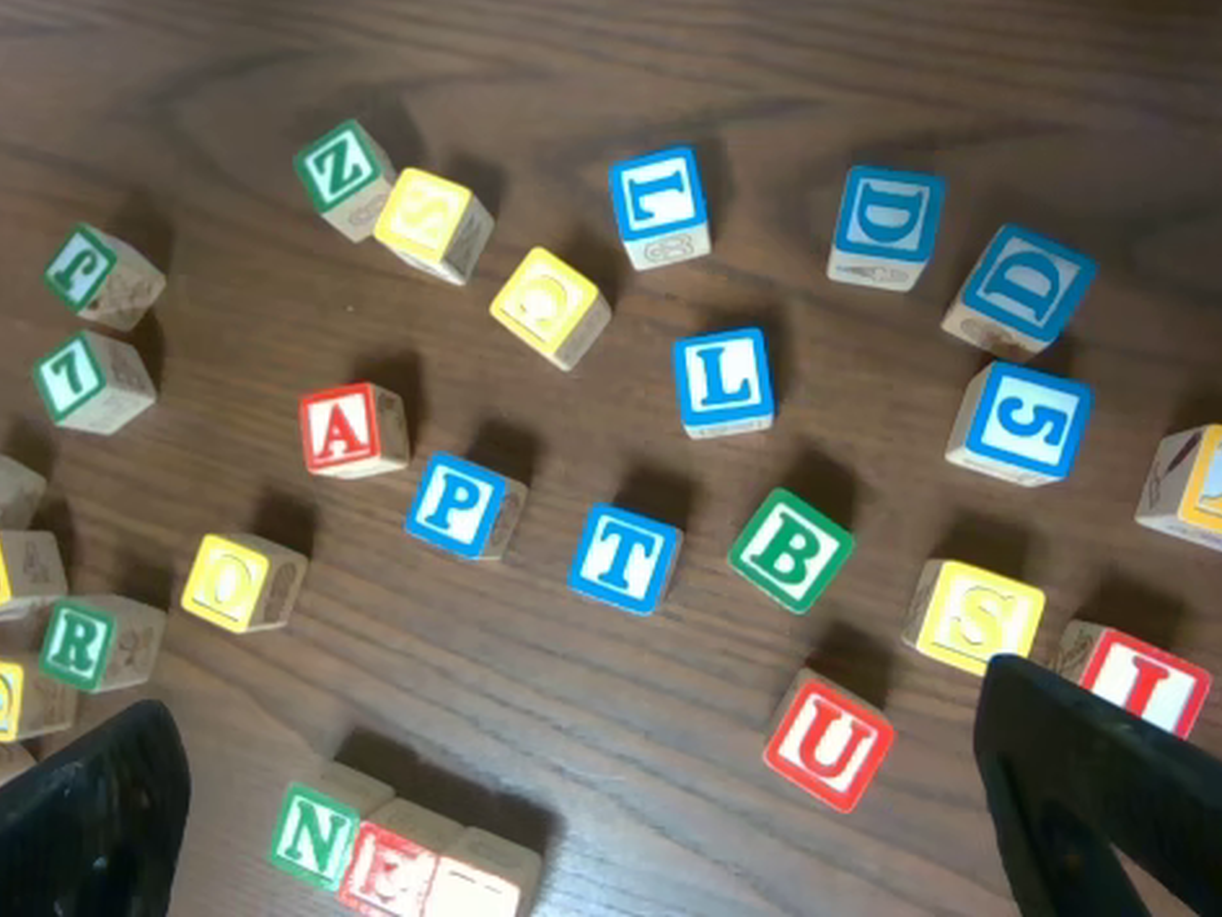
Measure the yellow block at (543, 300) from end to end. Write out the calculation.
Actual span ~ 3.0 cm
Opposite edges: (518, 335), (569, 267)
Apparent span = sqrt((569 - 518)**2 + (335 - 267)**2) = 85 px
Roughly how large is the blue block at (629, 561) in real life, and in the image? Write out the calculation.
Actual span ~ 3.1 cm
Opposite edges: (580, 545), (668, 574)
Apparent span = sqrt((668 - 580)**2 + (574 - 545)**2) = 93 px
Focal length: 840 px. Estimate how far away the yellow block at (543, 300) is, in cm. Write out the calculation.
Distance from the camera = focal length * actual span / apparent span = 840 * 3.0 / 85 = 29.6 cm
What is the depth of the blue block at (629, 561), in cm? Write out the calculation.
Distance from the camera = focal length * actual span / apparent span = 840 * 3.1 / 93 = 28.0 cm
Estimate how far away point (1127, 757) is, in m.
0.071
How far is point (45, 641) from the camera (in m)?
0.328
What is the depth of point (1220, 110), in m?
0.281
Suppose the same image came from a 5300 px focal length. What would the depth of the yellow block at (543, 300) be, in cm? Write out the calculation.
Distance from the camera = focal length * actual span / apparent span = 5300 * 3.0 / 85 = 187.1 cm
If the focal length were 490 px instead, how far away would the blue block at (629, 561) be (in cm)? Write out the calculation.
Distance from the camera = focal length * actual span / apparent span = 490 * 3.1 / 93 = 16.3 cm
